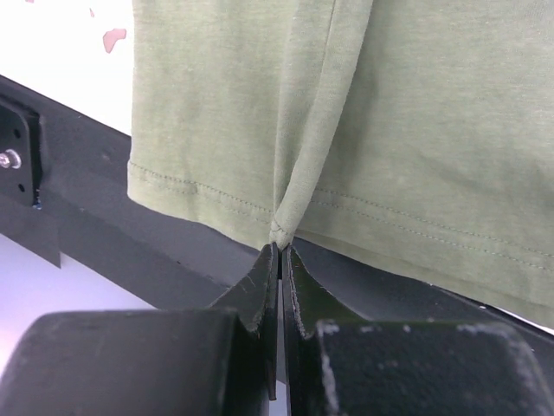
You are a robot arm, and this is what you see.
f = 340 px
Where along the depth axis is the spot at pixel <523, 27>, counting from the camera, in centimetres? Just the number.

11.6

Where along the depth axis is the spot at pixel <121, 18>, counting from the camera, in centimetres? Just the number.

17.1

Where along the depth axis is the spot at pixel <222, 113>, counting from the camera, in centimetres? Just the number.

16.6

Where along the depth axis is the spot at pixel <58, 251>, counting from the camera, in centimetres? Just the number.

25.7

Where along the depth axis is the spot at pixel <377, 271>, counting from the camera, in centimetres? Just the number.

16.8

